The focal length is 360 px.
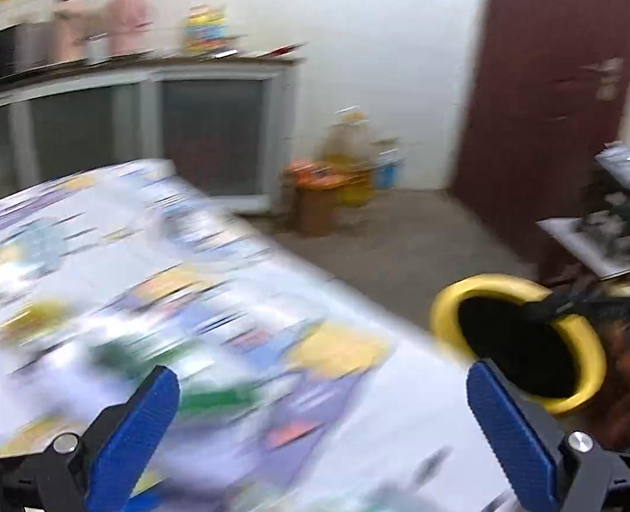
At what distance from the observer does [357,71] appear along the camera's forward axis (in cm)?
174.9

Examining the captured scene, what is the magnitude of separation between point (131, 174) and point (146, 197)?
5.30 inches

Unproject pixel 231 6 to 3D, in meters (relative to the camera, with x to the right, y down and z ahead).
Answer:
(-0.413, -1.219, 1.419)

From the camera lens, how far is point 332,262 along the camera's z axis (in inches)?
56.74

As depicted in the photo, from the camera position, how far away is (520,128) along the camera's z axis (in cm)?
153.3

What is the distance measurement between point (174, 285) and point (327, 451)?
0.801 feet

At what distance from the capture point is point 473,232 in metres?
1.832

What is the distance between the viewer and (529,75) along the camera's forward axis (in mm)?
1398

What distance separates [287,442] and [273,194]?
127.3cm

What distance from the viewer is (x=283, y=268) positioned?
0.437 meters

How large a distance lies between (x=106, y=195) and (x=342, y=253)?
1080 millimetres

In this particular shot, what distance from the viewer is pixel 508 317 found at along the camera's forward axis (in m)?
0.543

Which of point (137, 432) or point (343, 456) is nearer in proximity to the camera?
point (137, 432)

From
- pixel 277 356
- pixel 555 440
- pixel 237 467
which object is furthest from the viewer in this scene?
pixel 277 356

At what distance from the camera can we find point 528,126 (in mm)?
1479

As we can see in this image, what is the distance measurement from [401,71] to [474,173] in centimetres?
72.7

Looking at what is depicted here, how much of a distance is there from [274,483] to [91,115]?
4.479 ft

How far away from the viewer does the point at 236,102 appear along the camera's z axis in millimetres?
1215

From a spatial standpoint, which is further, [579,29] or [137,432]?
[579,29]

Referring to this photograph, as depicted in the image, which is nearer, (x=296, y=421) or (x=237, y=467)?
(x=237, y=467)

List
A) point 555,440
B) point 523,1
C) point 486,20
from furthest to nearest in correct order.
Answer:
point 486,20 → point 523,1 → point 555,440

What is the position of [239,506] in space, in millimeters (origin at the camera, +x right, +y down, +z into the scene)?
(-51, 165, 193)

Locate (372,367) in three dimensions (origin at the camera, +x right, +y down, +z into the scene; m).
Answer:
(0.052, 0.100, 0.311)
